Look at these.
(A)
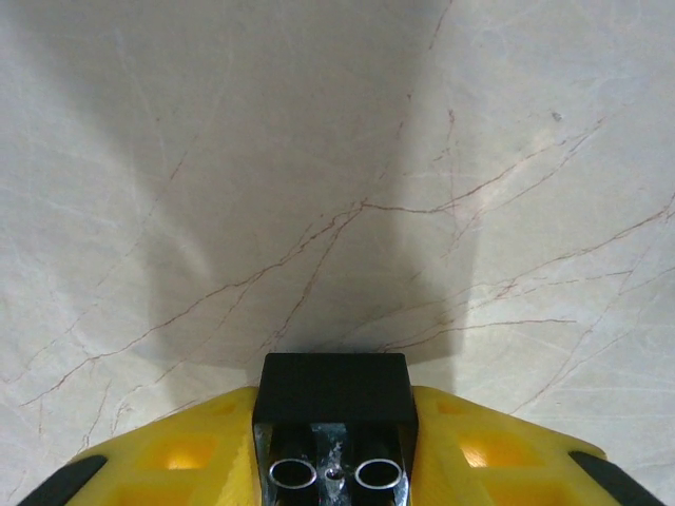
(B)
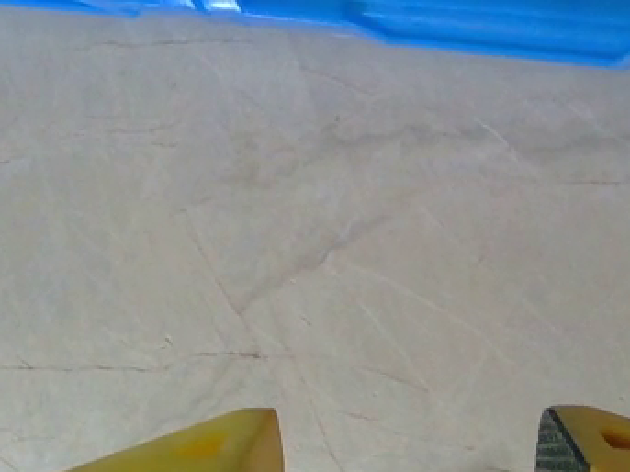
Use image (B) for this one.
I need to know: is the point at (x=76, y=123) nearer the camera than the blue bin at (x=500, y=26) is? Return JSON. {"answer": false}
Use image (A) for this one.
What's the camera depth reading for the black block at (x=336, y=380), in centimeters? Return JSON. {"answer_cm": 9.0}
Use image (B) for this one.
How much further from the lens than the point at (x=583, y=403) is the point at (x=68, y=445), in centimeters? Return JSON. {"answer_cm": 7.0}
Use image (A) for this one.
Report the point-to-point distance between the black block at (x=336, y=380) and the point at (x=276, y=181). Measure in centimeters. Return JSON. {"answer_cm": 4.4}
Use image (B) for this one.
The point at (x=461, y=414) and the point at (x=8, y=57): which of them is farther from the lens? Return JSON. {"answer": "point at (x=8, y=57)"}
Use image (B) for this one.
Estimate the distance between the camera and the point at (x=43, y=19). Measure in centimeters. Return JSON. {"answer_cm": 27.8}
